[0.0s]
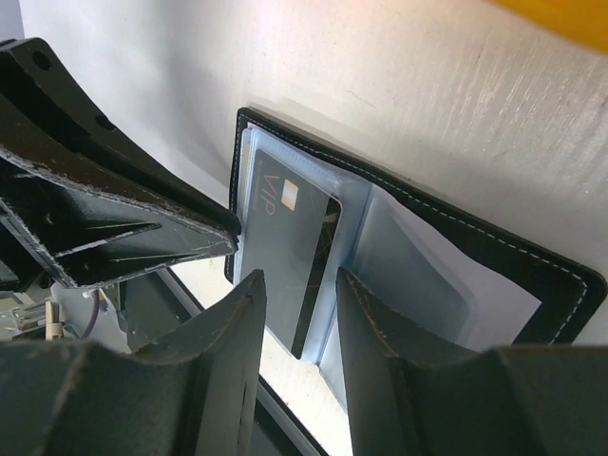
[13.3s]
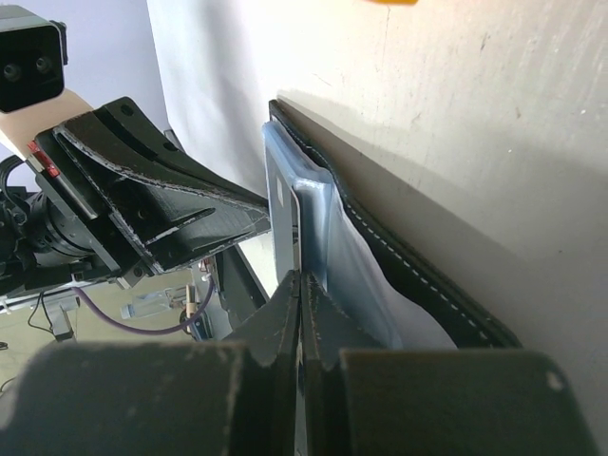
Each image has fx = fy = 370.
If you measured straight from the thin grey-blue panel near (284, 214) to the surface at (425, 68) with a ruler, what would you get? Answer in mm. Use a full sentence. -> The straight-line distance between the thin grey-blue panel near (284, 214) and the surface at (425, 68) is 84 millimetres.
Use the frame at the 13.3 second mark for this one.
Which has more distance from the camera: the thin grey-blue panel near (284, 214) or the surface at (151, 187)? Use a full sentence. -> Of the surface at (151, 187) and the thin grey-blue panel near (284, 214), the one with the larger depth is the surface at (151, 187).
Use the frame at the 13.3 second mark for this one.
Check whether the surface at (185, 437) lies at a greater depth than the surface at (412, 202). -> No
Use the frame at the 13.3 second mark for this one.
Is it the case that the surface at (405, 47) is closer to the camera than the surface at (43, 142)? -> Yes
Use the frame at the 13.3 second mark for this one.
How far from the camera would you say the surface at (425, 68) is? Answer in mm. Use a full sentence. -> The camera sees the surface at (425, 68) at a depth of 92 millimetres.
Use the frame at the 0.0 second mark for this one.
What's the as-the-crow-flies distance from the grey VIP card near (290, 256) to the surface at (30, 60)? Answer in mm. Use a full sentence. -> The distance from the grey VIP card near (290, 256) to the surface at (30, 60) is 134 millimetres.
